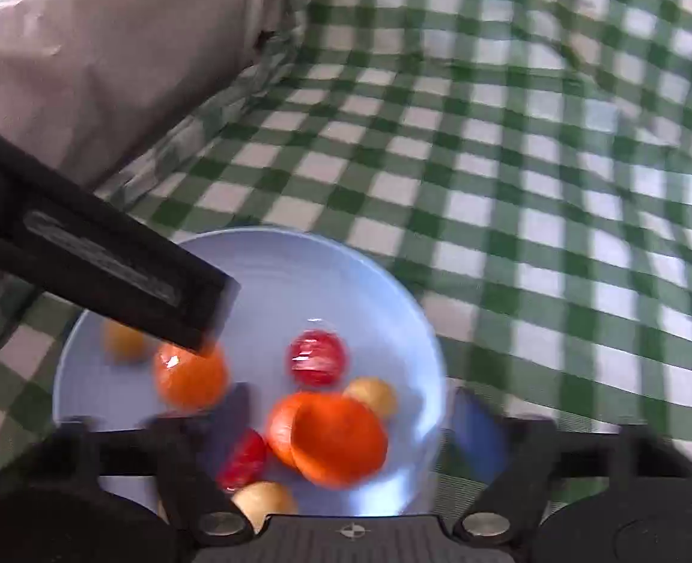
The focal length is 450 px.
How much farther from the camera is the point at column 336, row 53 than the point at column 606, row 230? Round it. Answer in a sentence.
Taking the point at column 606, row 230 as the reference, the point at column 336, row 53 is farther away by 13 cm.
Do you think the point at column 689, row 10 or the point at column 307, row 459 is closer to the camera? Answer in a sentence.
Weighing the point at column 689, row 10 against the point at column 307, row 459 for camera distance, the nearer is the point at column 307, row 459.
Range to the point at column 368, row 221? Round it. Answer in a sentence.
The point at column 368, row 221 is at a depth of 31 cm.
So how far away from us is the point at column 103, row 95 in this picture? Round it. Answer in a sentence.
Looking through the camera, the point at column 103, row 95 is about 26 cm away.
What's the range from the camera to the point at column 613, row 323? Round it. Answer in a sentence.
The range from the camera to the point at column 613, row 323 is 26 cm.
